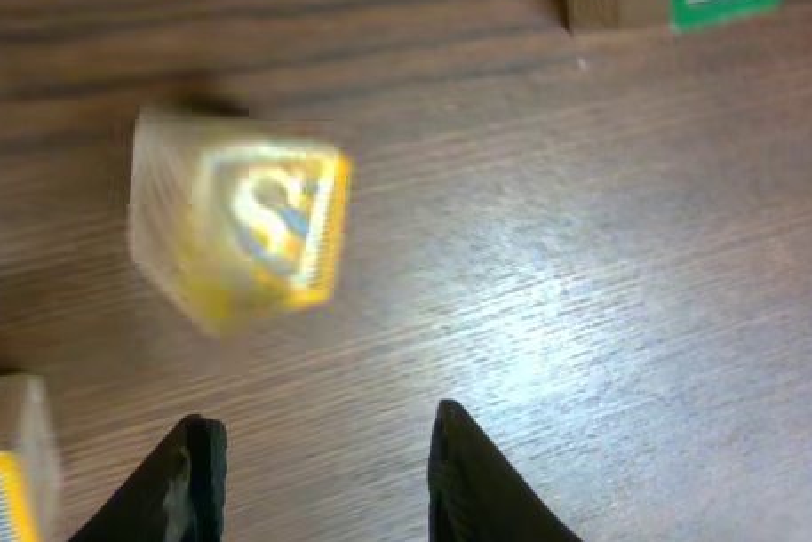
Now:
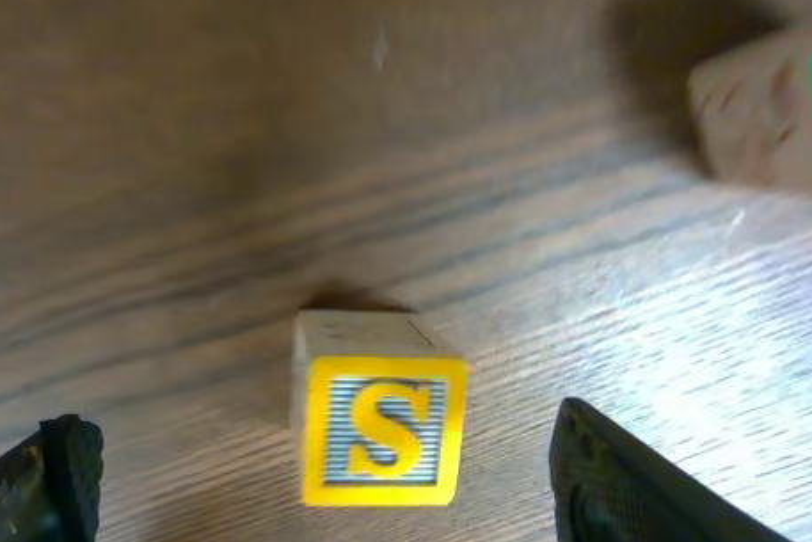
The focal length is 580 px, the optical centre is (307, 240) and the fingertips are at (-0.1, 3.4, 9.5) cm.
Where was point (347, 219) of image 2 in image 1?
out of view
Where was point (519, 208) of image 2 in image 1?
[394, 14]
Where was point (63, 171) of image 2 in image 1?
out of view
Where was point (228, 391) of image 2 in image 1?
[62, 162]
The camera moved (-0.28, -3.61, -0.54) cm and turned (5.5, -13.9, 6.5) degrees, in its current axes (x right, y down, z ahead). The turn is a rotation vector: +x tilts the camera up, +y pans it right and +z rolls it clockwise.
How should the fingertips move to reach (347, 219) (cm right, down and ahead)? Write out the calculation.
Match in image 1: out of view, so can't triangulate
Depth by eye ≈ 13.4 cm
Right of the camera = (x − centre x) × depth ÷ focal length = (347 − 307) × 13.4 ÷ 580 = 0.9 cm
Down from the camera = (y − centre y) × depth ÷ focal length = (219 − 240) × 13.4 ÷ 580 = -0.5 cm
From the fingertips = (right, down, depth) − fingertips = (0.9, -0.5, 13.4) − (-0.1, 3.4, 9.5) = (1.0, -3.9, 3.9) cm
Between the fingers? no
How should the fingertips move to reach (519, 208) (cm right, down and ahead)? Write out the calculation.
Match in image 1: (394, 14)
Lens distortion: small
Corrected for the turn = (394, 14) rotated by (-5.5, 13.9, -6.5) degrees = (516, 48)
Disparity in y = 48 − 208 = -160 px
Pixels from centre = 48 − 240 = -192 px
Depth = (focal length × move down − pixels from centre × move ahead) ÷ disparity = (580 × (-3.61) − (-192) × (-0.54)) ÷ (-160) = (-2093.8 − 103.68) ÷ (-160) = -2197.48 ÷ (-160) = 13.7 cm
Right of the camera = (x − centre x) × depth ÷ focal length = (519 − 307) × 13.7 ÷ 580 = 5.0 cm
Down from the camera = (y − centre y) × depth ÷ focal length = (208 − 240) × 13.7 ÷ 580 = -0.8 cm
From the fingertips = (right, down, depth) − fingertips = (5.0, -0.8, 13.7) − (-0.1, 3.4, 9.5) = (5.1, -4.2, 4.2) cm
Between the fingers? no
